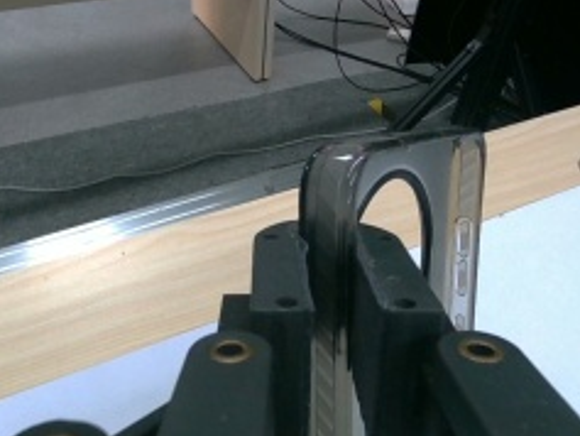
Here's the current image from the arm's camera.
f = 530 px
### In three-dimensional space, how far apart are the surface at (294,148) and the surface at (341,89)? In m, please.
0.36

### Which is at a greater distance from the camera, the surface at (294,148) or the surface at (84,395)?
surface at (294,148)

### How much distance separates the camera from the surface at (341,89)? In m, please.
1.77

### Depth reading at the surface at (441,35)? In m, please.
1.52

